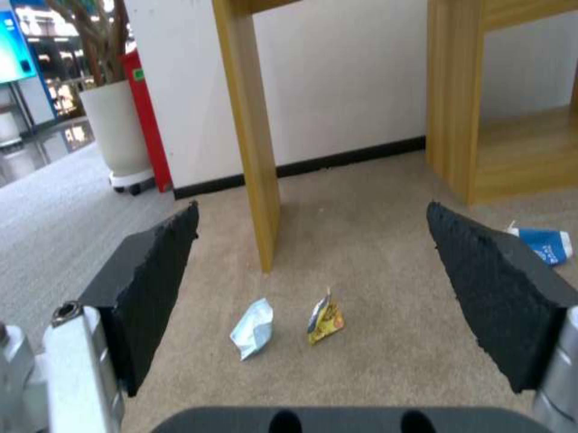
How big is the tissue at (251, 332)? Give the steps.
Real size ≈ 10.8 cm
Edges: (239, 349), (271, 307)
Apparent size = √((271 − 239)² + (349 − 307)²) = 53 px
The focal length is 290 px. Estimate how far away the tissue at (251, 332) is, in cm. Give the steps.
Depth = focal length × real size / apparent size = 290 × 10.8 / 53 = 59.1 cm
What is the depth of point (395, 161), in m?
1.290
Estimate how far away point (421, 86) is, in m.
1.266
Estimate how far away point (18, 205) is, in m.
2.060
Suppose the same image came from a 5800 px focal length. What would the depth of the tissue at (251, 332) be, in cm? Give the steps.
Depth = focal length × real size / apparent size = 5800 × 10.8 / 53 = 1181.9 cm
